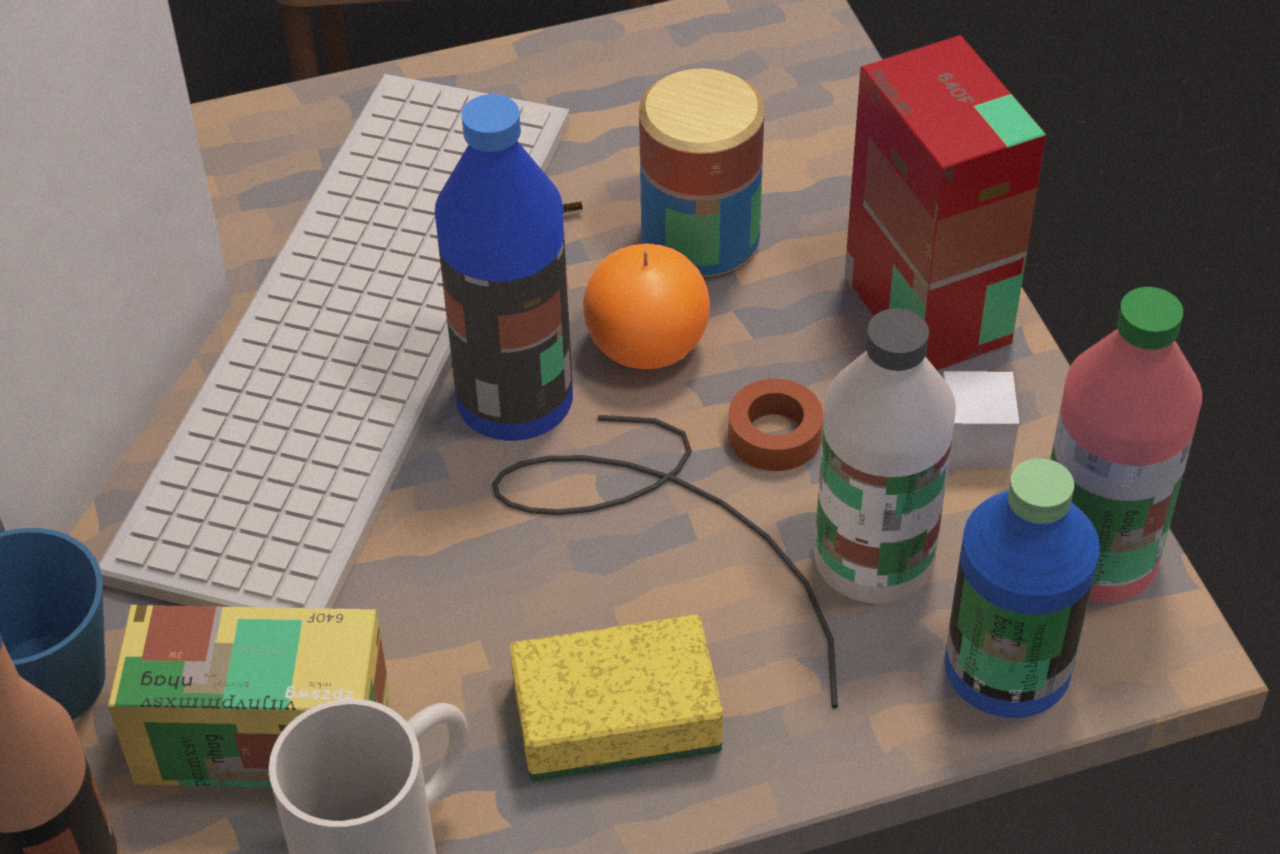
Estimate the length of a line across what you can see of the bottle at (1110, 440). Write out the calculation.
Real span: about 6.7 cm
Edge pixels: (1056, 427), (1186, 460)
Apparent span = sqrt((1186 - 1056)^2 + (460 - 427)^2) = 134 px
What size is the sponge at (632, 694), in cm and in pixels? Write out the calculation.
Real span: about 10.2 cm
Edge pixels: (518, 712), (715, 681)
Apparent span = sqrt((715 - 518)^2 + (712 - 681)^2) = 199 px
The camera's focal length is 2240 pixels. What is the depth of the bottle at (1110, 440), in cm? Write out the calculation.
Distance from the camera = focal length * real span / apparent span = 2240 * 6.7 / 134 = 112.0 cm
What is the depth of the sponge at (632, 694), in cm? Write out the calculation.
Distance from the camera = focal length * real span / apparent span = 2240 * 10.2 / 199 = 114.8 cm
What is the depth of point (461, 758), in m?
1.10
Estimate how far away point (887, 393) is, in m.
1.11
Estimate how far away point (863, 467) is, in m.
1.13
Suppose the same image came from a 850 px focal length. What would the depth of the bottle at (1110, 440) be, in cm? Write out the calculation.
Distance from the camera = focal length * real span / apparent span = 850 * 6.7 / 134 = 42.5 cm
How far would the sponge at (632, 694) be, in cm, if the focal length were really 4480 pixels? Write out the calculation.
Distance from the camera = focal length * real span / apparent span = 4480 * 10.2 / 199 = 229.6 cm
